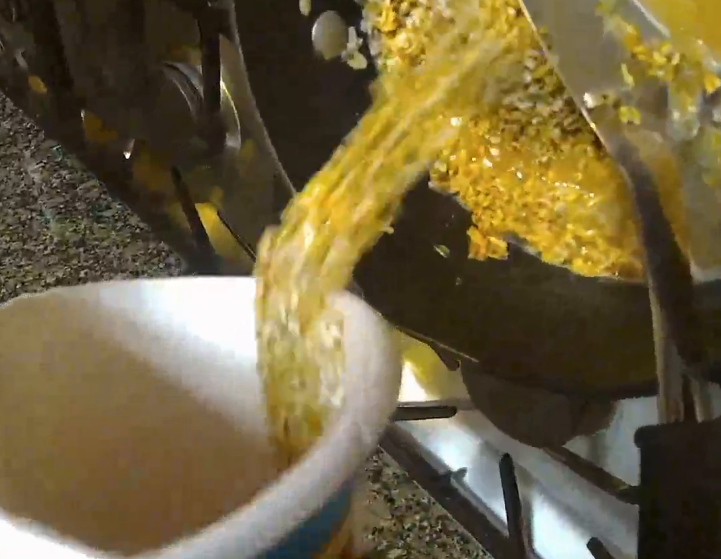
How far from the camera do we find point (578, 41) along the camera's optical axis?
152 mm

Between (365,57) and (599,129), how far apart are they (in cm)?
8.9

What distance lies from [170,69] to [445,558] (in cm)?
39.9

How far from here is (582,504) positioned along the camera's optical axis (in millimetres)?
358

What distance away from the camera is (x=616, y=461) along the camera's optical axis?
0.33 m

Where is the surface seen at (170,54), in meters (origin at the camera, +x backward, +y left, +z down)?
(-0.416, 0.116, -0.149)

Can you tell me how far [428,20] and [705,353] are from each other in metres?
0.12

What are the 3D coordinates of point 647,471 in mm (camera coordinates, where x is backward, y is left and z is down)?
(-121, -52, 33)

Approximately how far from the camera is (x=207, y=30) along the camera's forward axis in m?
0.37

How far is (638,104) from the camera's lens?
151mm

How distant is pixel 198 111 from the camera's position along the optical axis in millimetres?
435

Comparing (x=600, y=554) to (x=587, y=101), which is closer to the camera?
(x=587, y=101)

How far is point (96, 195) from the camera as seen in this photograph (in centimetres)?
66.4

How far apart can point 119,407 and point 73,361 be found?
0.057 ft

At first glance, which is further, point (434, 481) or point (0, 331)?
point (434, 481)

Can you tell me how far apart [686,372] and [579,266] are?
3.03 inches

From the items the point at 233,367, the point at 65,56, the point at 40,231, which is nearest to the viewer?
the point at 233,367

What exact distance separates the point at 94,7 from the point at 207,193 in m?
0.15

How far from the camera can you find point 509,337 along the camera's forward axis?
0.611 feet

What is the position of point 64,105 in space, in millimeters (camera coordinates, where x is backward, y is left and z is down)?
(-574, 264, -171)

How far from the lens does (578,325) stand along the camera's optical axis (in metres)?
0.18

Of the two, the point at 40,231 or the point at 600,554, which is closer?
the point at 600,554

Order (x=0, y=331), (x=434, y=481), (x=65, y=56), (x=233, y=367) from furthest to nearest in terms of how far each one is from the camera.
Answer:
1. (x=65, y=56)
2. (x=434, y=481)
3. (x=233, y=367)
4. (x=0, y=331)
